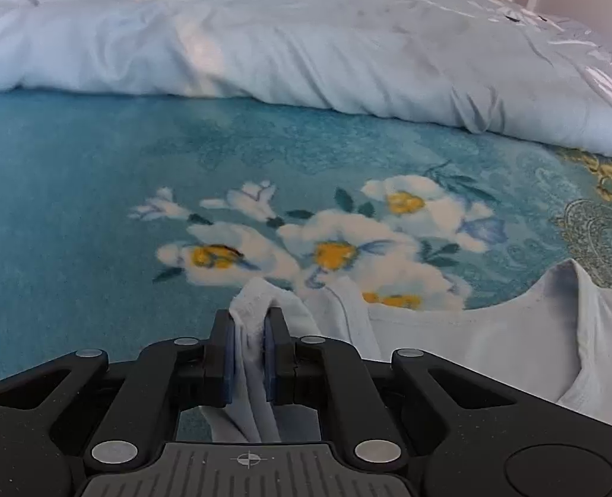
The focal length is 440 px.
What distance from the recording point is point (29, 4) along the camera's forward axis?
29.9 centimetres

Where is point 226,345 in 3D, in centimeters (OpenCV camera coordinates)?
(-2.0, 2.5, 10.9)

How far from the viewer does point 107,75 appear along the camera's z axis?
1.019ft

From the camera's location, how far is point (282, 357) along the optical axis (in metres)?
0.107

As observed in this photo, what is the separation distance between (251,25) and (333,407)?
0.341m

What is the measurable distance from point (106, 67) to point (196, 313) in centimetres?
23.2

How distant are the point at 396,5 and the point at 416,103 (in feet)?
0.907

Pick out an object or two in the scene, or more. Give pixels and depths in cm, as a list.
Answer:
- rumpled light blue quilt (253,21): 34.7 cm

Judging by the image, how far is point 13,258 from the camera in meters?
0.192

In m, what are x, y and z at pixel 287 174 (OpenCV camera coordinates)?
(-0.012, -0.049, 0.291)

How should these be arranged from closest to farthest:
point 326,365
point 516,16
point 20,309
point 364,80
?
1. point 326,365
2. point 20,309
3. point 364,80
4. point 516,16

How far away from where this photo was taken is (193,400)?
9.7cm

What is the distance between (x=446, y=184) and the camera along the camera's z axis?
318mm

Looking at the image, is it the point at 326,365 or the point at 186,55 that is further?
the point at 186,55

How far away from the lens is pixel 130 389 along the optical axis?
77 millimetres

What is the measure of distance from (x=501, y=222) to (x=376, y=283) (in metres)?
0.126

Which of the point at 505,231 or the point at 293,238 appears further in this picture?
the point at 505,231

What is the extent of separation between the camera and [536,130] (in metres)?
0.393
